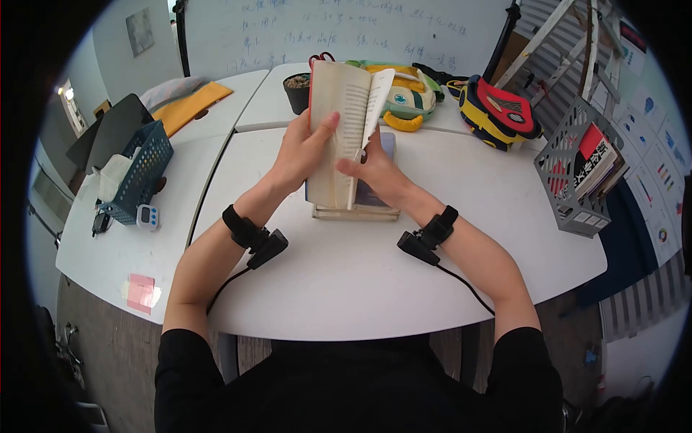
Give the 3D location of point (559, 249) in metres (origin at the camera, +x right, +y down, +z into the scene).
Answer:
(0.511, 0.060, 0.397)

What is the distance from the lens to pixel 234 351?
34.7cm

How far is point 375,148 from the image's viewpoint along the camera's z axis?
31.1cm

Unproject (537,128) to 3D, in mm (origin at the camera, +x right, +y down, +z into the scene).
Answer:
(520, -289, 451)

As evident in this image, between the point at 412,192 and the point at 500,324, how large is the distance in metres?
0.23

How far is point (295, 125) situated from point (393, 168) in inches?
5.77

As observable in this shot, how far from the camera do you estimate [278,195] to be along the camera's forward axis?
0.26 meters

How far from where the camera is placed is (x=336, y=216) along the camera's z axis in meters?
0.38

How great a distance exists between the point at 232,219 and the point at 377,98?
0.815 feet

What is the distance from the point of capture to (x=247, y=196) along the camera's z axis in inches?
10.05

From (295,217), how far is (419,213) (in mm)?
219

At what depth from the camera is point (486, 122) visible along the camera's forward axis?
49.2cm

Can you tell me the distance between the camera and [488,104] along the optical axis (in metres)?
0.48

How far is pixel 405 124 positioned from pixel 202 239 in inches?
20.23

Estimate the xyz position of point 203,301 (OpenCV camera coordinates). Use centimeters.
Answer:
(-23.1, 11.1, 24.9)

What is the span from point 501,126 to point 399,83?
1.083ft

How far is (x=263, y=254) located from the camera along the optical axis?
307mm

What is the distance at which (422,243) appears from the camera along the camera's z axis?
1.109 ft
